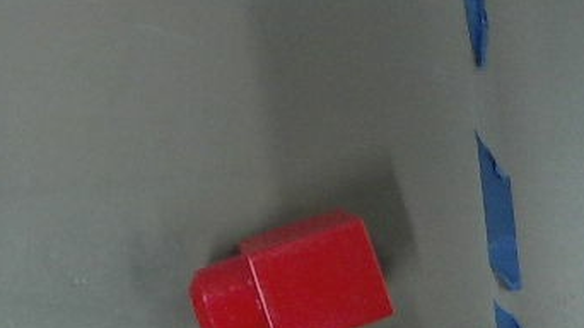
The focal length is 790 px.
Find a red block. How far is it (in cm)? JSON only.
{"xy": [303, 282], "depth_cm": 23.8}
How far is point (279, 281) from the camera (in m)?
0.238
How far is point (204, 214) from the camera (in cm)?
27.1
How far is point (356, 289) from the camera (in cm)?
23.9
